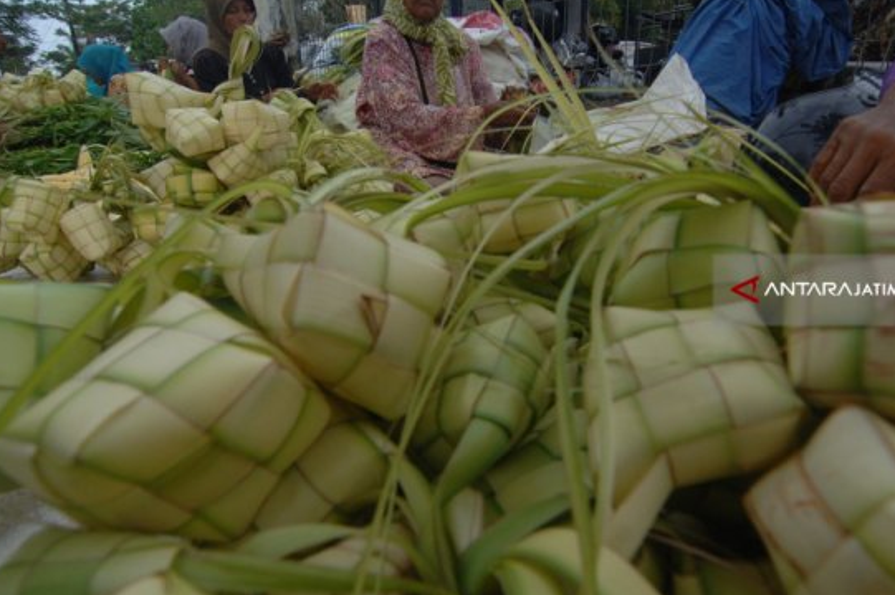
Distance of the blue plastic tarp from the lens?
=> 2.15m.
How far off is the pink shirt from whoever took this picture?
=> 2.32m.
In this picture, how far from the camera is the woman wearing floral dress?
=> 2.51m.
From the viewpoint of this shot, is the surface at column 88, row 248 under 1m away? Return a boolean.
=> False
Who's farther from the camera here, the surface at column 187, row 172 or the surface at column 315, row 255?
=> The surface at column 187, row 172.
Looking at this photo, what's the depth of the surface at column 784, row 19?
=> 2.12m.
